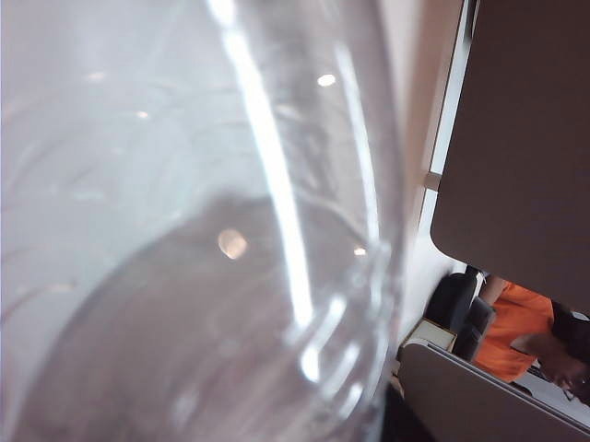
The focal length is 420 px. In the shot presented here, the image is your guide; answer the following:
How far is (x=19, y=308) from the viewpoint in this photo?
17.5 centimetres

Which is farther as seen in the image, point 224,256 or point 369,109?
point 369,109

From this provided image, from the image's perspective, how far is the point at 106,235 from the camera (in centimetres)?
19.6

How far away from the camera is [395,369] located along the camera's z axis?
0.786 meters

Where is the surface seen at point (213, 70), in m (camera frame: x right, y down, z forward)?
(-0.045, -0.077, 0.218)

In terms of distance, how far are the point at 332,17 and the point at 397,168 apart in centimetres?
21.9

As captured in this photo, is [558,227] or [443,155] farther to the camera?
[443,155]

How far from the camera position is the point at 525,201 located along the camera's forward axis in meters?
0.477

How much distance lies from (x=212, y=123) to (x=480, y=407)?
0.666m

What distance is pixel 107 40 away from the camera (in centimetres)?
17.1

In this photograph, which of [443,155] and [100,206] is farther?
[443,155]

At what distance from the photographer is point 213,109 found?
0.225 m

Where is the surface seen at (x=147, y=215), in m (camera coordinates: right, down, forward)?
(-0.077, -0.002, 0.211)

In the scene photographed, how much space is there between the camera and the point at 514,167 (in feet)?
1.539

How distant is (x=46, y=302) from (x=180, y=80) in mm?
117

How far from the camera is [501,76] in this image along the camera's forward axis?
0.439 m

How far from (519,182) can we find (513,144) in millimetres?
46
